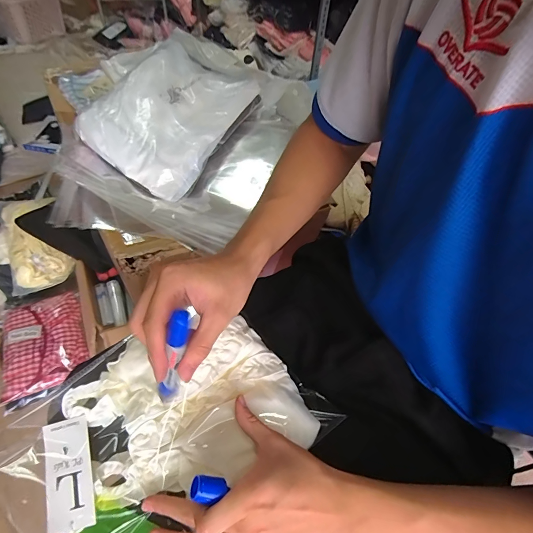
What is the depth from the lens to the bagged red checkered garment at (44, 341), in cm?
93.1
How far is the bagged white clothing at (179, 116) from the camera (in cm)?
64.3
